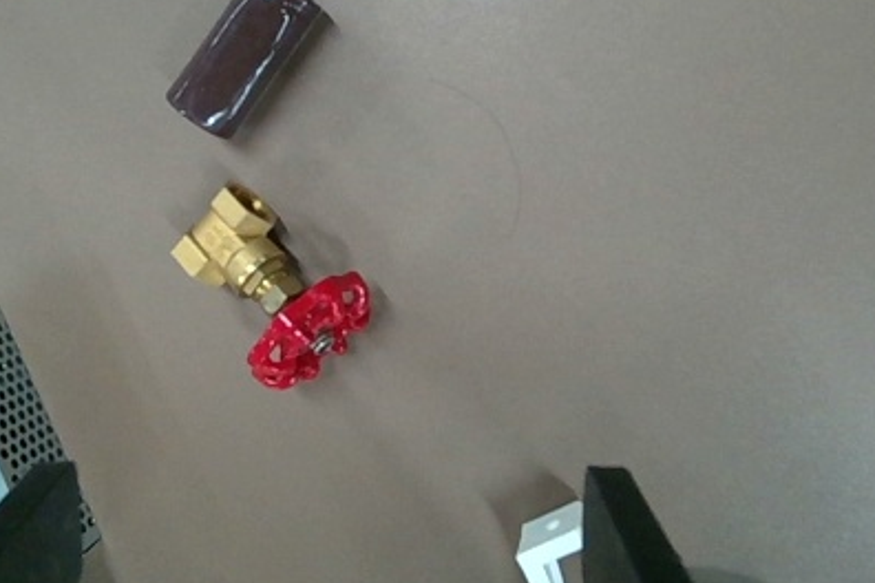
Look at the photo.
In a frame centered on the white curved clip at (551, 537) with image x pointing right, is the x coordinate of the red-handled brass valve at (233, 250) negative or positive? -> Negative
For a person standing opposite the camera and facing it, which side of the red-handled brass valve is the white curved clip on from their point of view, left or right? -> Left
